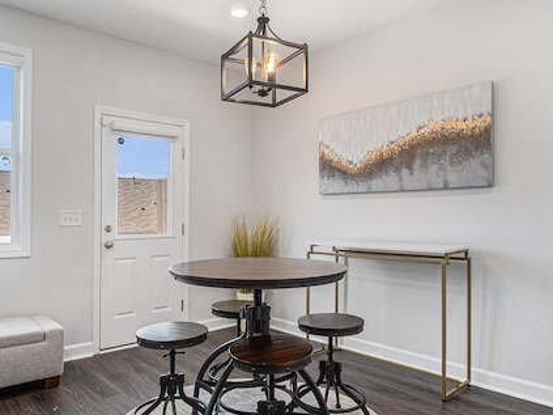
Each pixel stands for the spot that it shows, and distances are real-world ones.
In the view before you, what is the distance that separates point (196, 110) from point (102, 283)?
1.91m

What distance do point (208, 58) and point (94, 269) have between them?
232 centimetres

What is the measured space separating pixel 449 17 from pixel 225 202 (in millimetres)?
2613

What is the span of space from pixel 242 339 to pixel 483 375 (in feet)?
6.15

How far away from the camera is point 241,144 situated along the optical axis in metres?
4.77

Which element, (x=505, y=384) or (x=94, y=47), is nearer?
(x=505, y=384)

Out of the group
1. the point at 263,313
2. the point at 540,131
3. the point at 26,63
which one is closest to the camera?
the point at 263,313

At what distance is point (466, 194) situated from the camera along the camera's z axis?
3141 mm

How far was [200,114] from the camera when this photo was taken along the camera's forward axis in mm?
4426

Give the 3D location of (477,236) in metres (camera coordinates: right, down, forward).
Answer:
(1.40, 0.20, 3.08)

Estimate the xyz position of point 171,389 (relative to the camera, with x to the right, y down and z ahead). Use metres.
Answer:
(-0.53, 0.92, 2.15)

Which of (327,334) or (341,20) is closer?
(327,334)

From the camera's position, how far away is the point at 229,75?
4.70 m

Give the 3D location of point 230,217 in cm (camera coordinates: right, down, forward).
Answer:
(-50, 12, 464)

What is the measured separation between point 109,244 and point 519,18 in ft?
11.5

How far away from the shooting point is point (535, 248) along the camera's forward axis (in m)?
2.82

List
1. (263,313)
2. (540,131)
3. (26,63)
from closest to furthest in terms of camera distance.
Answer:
(263,313) < (540,131) < (26,63)

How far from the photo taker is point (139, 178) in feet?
13.1

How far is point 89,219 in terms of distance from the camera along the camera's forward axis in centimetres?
363

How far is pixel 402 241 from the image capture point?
3.46 metres

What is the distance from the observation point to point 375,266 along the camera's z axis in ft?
12.0

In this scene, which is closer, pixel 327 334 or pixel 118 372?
pixel 327 334

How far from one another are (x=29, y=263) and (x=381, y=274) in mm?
2816
